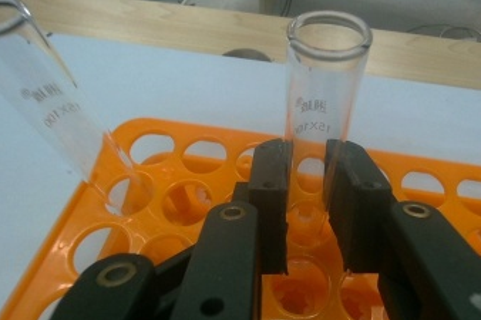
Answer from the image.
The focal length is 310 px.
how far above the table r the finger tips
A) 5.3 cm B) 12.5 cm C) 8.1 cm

A)

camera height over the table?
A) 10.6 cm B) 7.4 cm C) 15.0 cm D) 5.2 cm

C)

